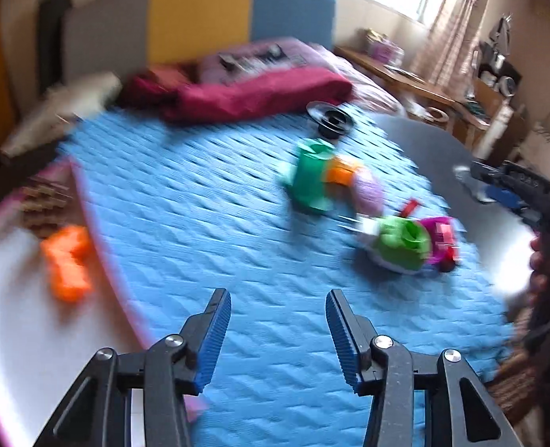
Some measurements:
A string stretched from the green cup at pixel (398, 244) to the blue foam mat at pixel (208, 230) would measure 173 millimeters.
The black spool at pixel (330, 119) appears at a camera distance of 268 millimeters.
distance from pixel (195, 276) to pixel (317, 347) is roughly 112 millimeters
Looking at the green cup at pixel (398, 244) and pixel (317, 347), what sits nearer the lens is pixel (317, 347).
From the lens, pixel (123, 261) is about 184 millimeters away.
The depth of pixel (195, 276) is 189 millimeters.
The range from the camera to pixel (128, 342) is 142 millimeters.
